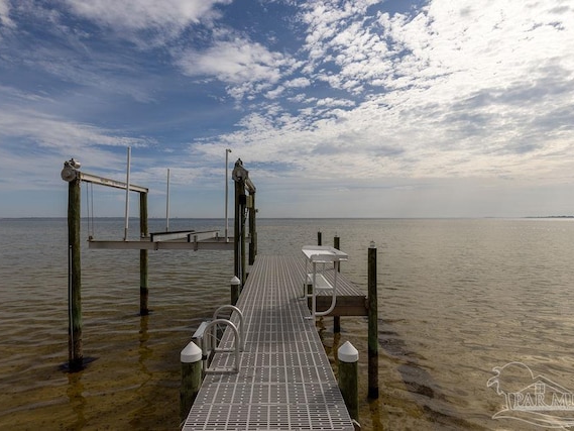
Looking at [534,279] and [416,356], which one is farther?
[534,279]

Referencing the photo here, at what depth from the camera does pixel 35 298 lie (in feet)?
60.3

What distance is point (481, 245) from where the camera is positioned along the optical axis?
5240cm

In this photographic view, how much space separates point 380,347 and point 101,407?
8564 millimetres

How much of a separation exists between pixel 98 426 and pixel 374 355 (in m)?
6.58

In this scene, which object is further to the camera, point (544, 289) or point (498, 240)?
point (498, 240)

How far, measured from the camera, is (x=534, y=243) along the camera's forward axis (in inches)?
2234

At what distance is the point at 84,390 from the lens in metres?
8.91

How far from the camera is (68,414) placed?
7884mm

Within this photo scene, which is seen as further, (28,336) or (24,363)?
(28,336)

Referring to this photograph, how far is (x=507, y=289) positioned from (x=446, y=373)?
14976mm

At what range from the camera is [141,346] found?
11.9 m

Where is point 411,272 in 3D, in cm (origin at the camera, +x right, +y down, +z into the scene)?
(967, 444, 2803)

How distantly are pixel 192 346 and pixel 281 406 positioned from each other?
1.49 m

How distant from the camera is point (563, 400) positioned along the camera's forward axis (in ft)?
30.0

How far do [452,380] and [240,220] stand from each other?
8484 millimetres

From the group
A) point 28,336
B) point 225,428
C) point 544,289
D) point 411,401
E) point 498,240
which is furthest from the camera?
point 498,240

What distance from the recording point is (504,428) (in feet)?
25.8

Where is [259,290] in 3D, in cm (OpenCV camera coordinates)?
(-91, 248, 1173)

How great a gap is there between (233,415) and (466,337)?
1178cm

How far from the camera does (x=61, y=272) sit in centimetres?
2691

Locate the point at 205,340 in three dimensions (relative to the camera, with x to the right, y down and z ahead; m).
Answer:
(-1.44, 2.20, 6.19)

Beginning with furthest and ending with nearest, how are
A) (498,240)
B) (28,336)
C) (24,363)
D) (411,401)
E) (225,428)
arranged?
(498,240) > (28,336) > (24,363) > (411,401) > (225,428)
